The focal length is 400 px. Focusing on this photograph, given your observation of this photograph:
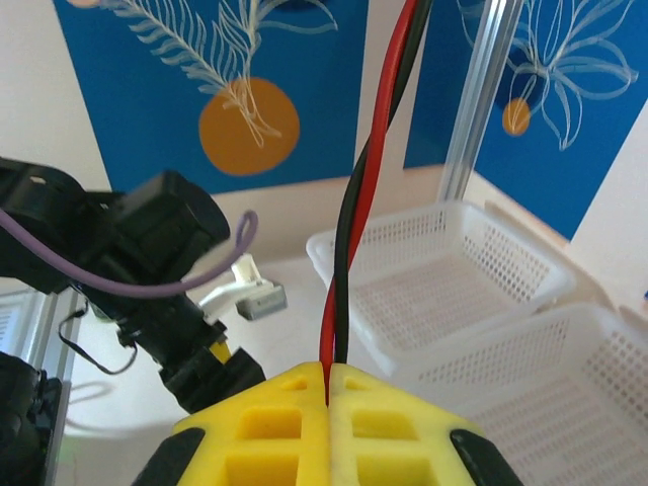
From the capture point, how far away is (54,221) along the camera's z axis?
0.27m

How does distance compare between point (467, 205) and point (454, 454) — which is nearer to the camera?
point (454, 454)

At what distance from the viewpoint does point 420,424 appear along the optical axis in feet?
0.22

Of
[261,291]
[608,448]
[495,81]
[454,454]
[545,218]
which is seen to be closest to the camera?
[454,454]

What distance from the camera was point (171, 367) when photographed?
0.33 metres

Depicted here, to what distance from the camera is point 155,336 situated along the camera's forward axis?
32.3cm

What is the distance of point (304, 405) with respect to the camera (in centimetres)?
7.2

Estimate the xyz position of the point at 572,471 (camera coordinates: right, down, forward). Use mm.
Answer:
(293, 267, 460)

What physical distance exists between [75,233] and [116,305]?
62 mm

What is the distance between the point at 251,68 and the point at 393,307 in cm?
43.3

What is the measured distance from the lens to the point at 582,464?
46.7 centimetres

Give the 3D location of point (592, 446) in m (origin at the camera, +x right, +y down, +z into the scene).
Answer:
(0.334, 0.250, 0.485)

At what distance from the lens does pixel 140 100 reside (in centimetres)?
55.8

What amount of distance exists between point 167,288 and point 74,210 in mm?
97

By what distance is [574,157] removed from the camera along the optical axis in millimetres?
588

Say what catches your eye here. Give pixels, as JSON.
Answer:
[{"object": "twisted red-and-black cable", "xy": [368, 182]}]

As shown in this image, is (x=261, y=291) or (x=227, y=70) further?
(x=227, y=70)

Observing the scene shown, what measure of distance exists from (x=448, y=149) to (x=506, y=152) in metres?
0.12
